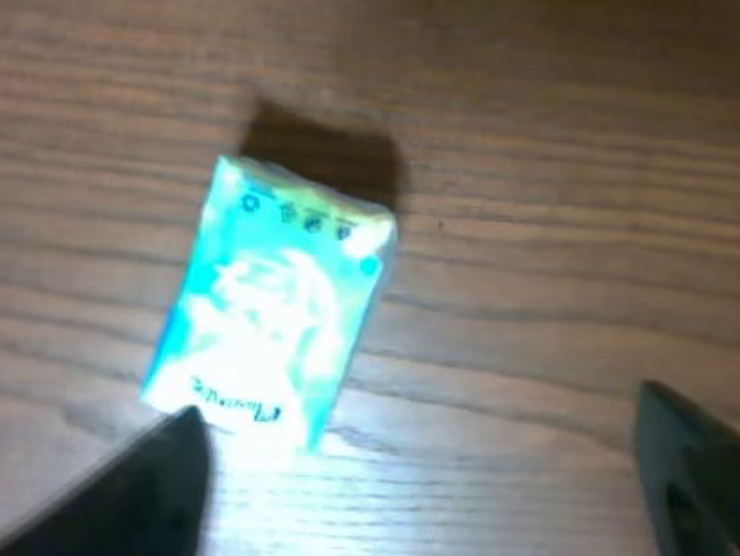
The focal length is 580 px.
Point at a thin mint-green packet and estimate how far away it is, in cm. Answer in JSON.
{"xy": [292, 253], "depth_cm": 15.4}
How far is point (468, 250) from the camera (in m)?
0.190
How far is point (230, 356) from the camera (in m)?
0.159
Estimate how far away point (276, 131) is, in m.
0.181
